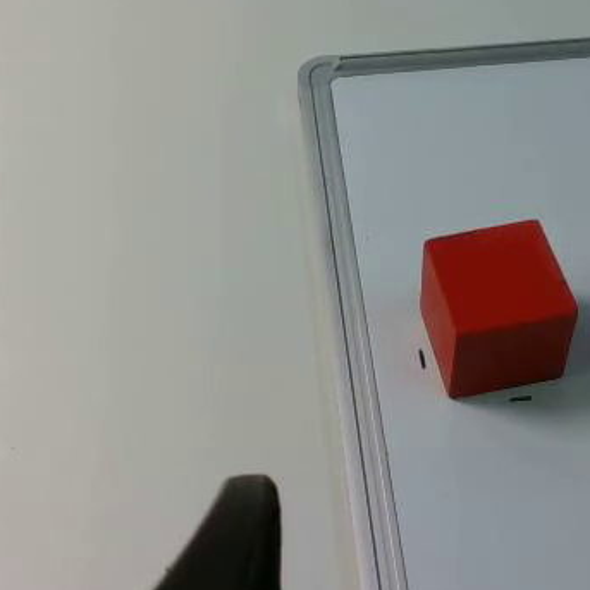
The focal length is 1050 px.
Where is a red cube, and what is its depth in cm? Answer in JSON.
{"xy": [499, 305], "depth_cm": 40.4}
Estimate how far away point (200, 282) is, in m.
0.484
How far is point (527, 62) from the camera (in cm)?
58.3
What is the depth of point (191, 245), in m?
0.500
